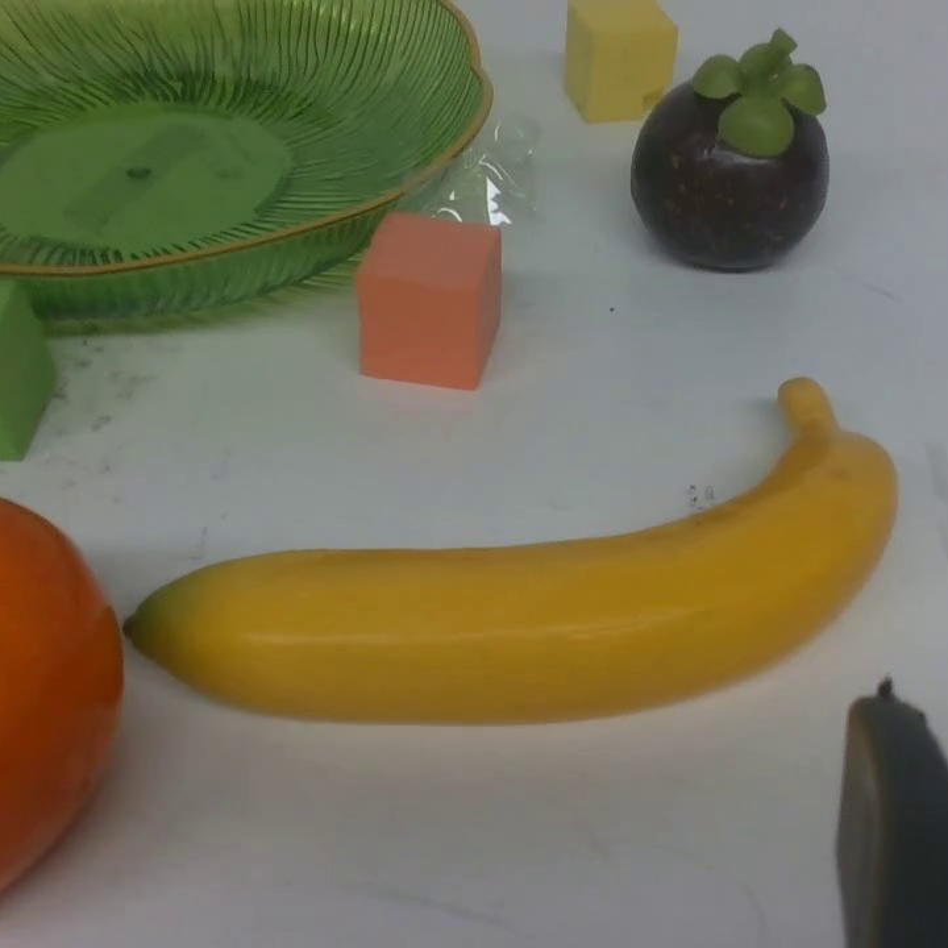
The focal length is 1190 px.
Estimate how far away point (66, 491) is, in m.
0.322
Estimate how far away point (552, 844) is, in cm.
25.0
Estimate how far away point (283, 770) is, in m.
0.261
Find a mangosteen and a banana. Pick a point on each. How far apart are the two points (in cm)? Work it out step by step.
Mangosteen: pixel (732, 153), depth ≈ 37.1 cm
Banana: pixel (569, 630), depth ≈ 25.4 cm
Gap across the image ≈ 14.5 cm
Depth gap = 37.1 - 25.4 = 11.7 cm
Distance = sqrt(gap across the image^2 + depth gap^2) = sqrt(14.5^2 + 11.7^2) = 18.6 cm
